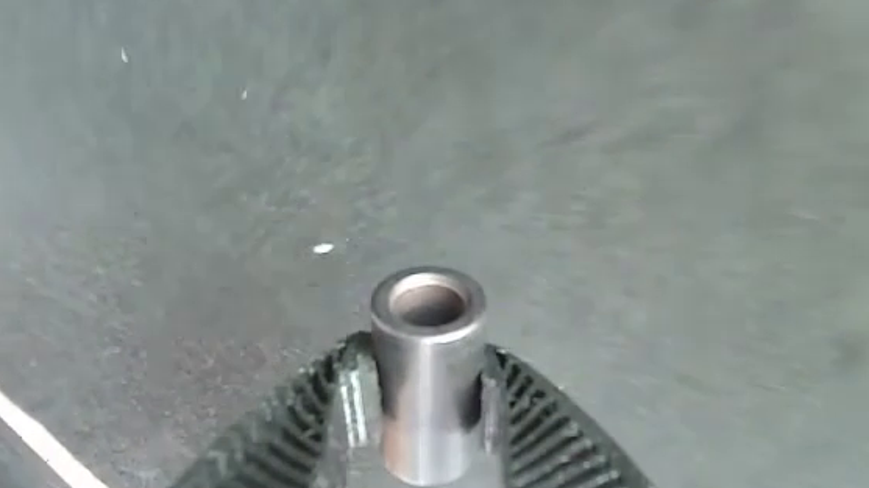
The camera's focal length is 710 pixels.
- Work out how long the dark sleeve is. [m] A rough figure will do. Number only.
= 0.04
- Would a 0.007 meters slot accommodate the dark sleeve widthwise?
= no
